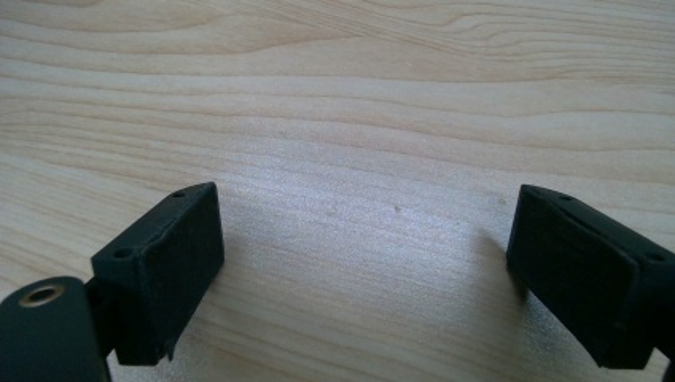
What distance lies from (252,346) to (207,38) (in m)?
0.12

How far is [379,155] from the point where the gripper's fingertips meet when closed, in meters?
0.02

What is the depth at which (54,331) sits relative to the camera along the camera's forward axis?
50 millimetres

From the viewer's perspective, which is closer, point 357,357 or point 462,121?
point 357,357

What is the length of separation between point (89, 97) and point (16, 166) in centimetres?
3.3

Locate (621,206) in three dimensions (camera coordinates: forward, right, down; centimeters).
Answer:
(10.8, 8.9, 0.5)

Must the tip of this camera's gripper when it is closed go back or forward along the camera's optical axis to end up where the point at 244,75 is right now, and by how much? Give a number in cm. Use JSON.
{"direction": "forward", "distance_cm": 1.9}

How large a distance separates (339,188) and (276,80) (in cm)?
5.1

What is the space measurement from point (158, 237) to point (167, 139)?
0.07 metres

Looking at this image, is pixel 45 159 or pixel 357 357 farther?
pixel 45 159

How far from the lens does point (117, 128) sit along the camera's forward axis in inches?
4.72

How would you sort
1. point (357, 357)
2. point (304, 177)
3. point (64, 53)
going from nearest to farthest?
point (357, 357) < point (304, 177) < point (64, 53)

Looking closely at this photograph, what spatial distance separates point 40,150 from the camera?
0.12m

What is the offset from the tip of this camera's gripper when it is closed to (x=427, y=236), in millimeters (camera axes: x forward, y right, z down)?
(-9, 18, 7)

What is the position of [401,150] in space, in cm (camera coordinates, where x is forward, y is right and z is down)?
(11.6, 2.2, -1.4)

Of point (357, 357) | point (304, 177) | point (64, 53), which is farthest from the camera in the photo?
point (64, 53)

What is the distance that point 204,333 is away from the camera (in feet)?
0.30

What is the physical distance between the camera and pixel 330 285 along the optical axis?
0.10 metres

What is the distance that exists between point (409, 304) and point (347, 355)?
0.84 inches

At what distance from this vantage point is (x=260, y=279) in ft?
0.32

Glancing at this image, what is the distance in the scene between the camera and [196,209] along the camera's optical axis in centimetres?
7.7

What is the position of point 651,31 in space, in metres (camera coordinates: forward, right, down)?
(0.143, 0.131, -0.066)

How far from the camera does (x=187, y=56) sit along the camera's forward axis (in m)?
0.14

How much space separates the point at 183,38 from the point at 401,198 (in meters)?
0.11

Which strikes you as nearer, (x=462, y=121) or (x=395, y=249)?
(x=395, y=249)

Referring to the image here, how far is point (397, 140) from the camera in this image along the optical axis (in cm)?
11.8

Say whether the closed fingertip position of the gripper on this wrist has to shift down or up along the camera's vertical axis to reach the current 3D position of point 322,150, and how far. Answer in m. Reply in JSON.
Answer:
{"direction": "up", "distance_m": 0.020}
